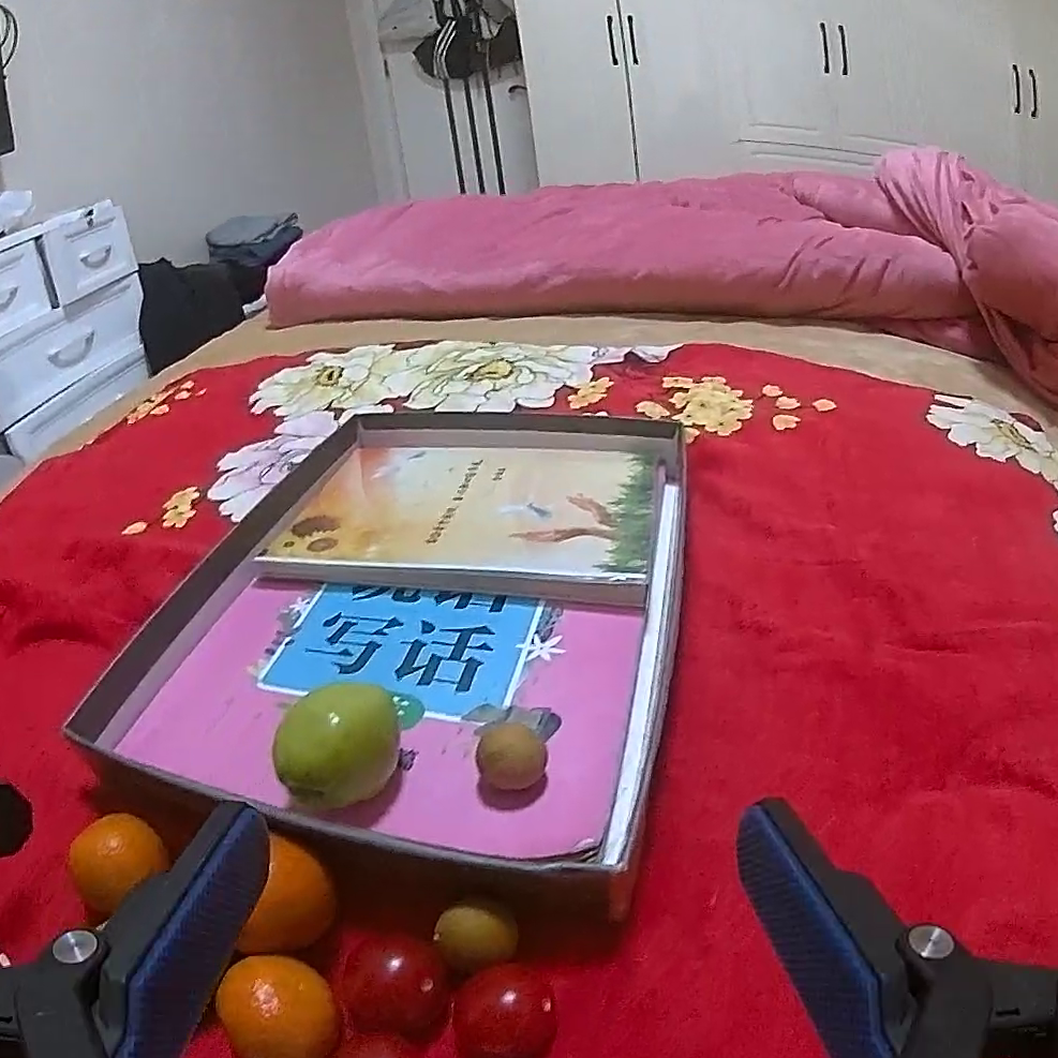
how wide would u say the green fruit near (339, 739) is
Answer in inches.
Width-wise, the green fruit near (339, 739) comes in at 1.7 in.
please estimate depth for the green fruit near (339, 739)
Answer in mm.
The distance from the camera to the green fruit near (339, 739) is 208 mm.
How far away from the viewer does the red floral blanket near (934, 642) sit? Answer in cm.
The red floral blanket near (934, 642) lies at roughly 24.7 cm from the camera.
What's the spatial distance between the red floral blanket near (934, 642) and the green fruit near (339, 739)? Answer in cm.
distance from the red floral blanket near (934, 642) to the green fruit near (339, 739) is roughly 24.9 cm
